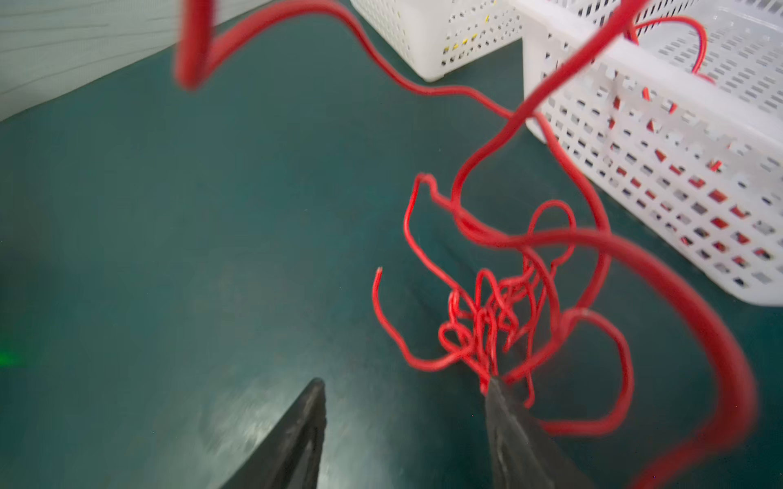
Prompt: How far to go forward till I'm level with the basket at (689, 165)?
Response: 3.6 in.

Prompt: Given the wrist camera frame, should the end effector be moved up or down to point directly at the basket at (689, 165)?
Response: Up from the camera's view.

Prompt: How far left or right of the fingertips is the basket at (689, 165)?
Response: Should be 6.5 in right.

